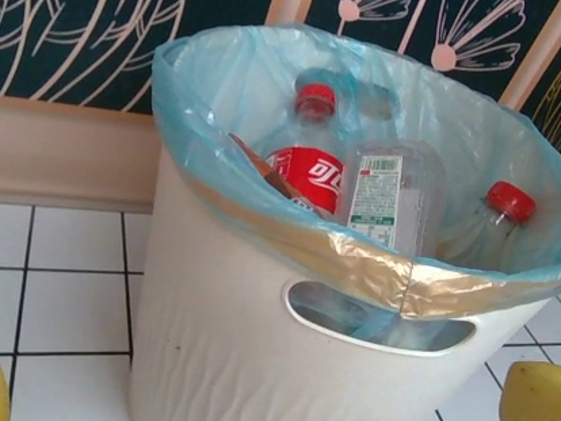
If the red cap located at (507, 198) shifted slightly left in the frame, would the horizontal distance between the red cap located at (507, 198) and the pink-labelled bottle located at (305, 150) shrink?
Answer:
yes
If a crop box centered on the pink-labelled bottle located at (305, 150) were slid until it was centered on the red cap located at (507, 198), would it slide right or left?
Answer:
right
